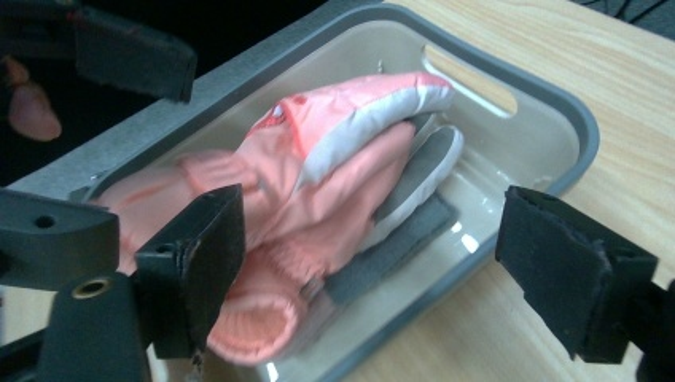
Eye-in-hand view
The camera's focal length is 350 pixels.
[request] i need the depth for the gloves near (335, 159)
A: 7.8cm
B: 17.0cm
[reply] B
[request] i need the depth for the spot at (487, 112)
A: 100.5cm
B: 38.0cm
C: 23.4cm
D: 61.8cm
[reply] C
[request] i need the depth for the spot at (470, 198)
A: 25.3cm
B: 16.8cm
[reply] A
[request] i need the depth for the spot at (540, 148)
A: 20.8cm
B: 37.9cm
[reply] A
